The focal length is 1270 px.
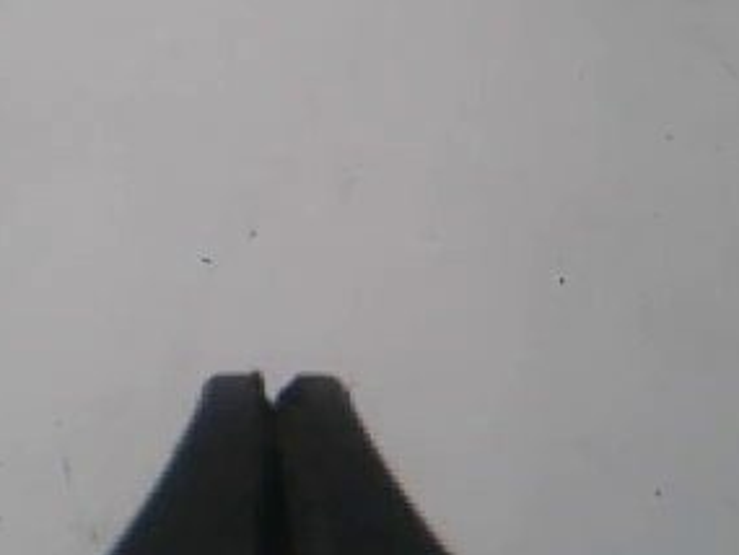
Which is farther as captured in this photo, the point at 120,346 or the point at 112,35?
the point at 112,35

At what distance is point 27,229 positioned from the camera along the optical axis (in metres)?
0.315

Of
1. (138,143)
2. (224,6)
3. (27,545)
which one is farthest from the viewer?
(224,6)

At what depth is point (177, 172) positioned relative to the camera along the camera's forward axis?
33.6 centimetres

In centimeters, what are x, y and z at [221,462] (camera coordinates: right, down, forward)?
(-1.1, 1.4, 9.8)

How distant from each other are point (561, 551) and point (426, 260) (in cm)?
8.3

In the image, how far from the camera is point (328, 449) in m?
0.103

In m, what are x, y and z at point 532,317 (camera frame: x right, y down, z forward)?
(0.039, 0.009, 0.314)

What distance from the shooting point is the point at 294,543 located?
0.299 feet

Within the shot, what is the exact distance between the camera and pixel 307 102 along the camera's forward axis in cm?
36.3

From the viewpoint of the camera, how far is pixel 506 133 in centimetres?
36.2

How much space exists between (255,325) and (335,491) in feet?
0.681

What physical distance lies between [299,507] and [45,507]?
0.593 ft

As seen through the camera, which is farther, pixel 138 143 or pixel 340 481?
pixel 138 143

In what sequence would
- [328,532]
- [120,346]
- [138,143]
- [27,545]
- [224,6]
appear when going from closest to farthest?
1. [328,532]
2. [27,545]
3. [120,346]
4. [138,143]
5. [224,6]

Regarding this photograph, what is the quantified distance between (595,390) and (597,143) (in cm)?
9.0

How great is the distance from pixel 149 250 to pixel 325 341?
0.051m

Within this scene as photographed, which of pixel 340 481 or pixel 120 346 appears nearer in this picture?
pixel 340 481

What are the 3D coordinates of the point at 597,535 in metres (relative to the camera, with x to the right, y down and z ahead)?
(0.045, 0.051, 0.272)

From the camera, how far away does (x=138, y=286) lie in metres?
0.306

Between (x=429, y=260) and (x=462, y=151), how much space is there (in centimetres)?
4.5

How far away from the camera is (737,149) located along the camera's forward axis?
368 millimetres

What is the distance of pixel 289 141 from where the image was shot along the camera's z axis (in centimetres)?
35.0
